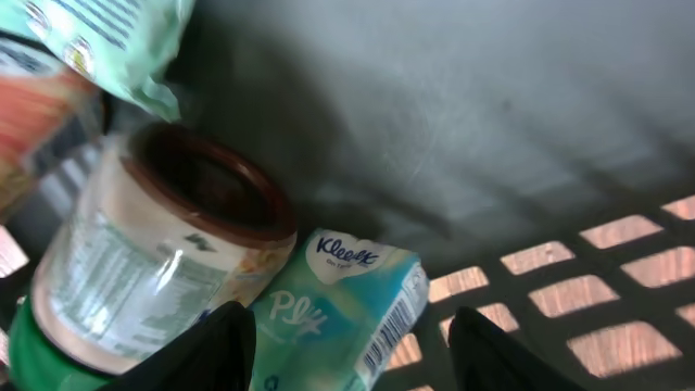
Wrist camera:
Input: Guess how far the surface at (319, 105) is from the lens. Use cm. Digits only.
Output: 14.9
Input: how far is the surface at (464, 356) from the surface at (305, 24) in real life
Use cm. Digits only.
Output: 12.7
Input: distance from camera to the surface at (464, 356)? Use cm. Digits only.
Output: 8.6
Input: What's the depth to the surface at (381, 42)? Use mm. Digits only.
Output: 141
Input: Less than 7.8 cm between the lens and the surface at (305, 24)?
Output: No.
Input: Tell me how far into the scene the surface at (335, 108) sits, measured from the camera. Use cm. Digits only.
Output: 15.0
